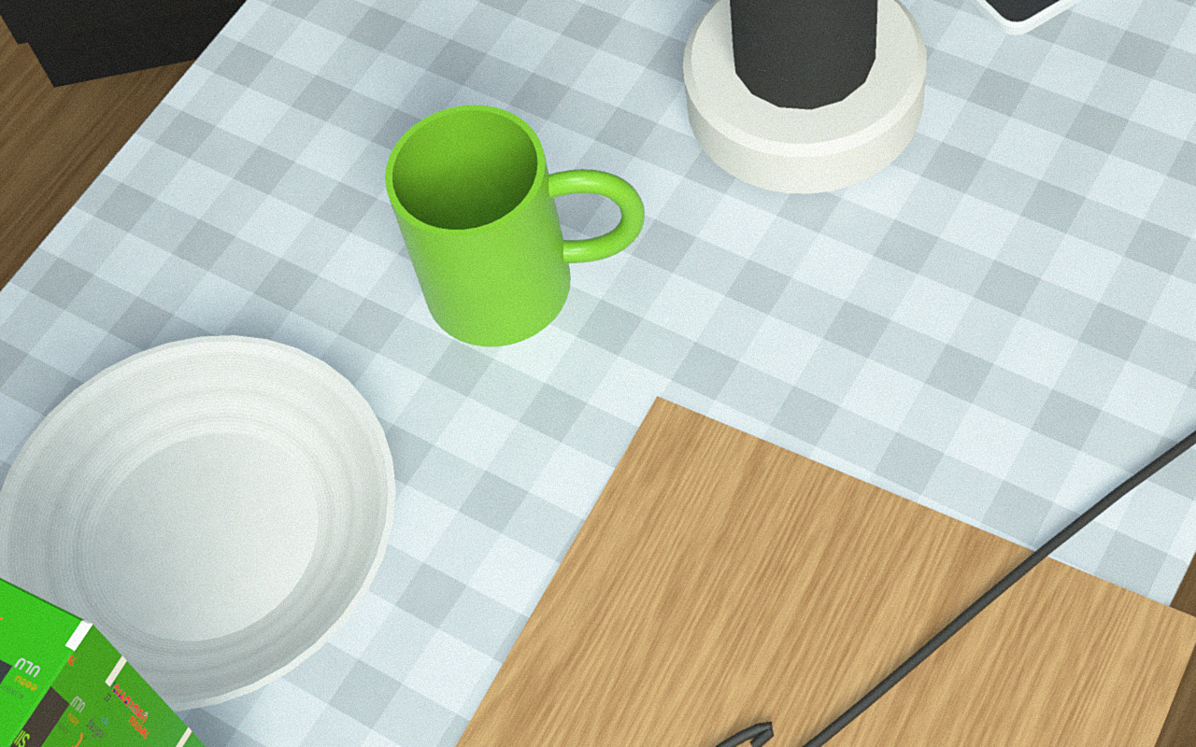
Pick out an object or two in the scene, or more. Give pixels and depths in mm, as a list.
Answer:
- mug [505, 256]: 725 mm

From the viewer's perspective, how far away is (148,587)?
73.5 cm

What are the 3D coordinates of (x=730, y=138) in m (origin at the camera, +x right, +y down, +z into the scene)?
(0.058, -0.102, 0.784)

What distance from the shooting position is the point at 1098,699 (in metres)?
0.673

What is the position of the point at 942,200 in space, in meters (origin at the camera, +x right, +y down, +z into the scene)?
(0.152, -0.076, 0.793)

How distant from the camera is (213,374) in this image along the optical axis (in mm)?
769

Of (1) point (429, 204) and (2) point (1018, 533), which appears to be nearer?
(2) point (1018, 533)

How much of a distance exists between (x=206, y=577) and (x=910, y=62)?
37.4cm

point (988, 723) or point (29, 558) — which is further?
point (29, 558)

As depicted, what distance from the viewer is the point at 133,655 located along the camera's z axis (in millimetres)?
715

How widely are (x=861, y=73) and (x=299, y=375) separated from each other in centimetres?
27.4

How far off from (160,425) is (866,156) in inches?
12.84

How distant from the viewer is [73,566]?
74.0 centimetres

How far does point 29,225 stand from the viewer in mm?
1639

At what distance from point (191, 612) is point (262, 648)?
0.132ft

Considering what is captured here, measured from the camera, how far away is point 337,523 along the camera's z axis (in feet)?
2.414

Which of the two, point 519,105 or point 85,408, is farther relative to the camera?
point 519,105

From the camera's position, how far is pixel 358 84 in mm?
862
